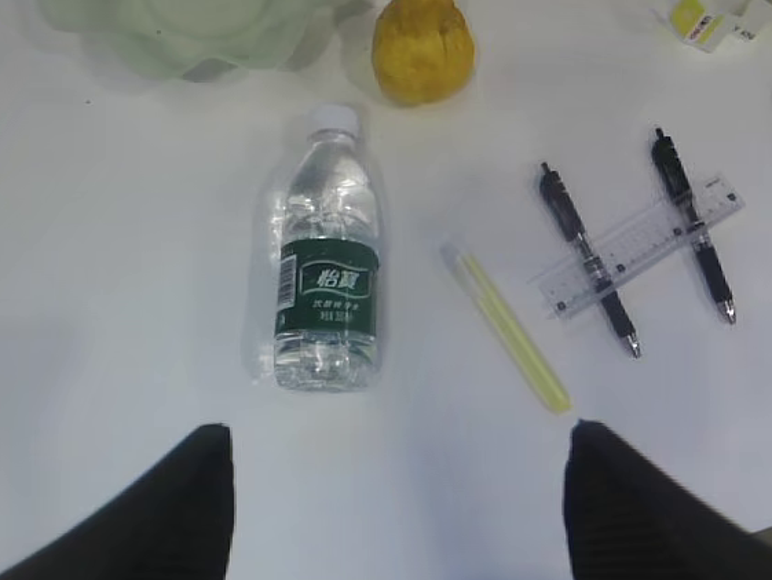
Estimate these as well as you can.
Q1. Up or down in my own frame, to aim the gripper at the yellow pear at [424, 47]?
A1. up

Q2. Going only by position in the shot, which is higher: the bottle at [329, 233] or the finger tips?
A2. The bottle at [329, 233]

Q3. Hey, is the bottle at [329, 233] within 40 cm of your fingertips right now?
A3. Yes

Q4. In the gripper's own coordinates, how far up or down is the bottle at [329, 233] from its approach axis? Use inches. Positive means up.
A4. -1.4

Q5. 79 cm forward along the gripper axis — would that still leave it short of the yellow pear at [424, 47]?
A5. No

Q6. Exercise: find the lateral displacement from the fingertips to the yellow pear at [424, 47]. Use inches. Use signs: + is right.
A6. +0.8

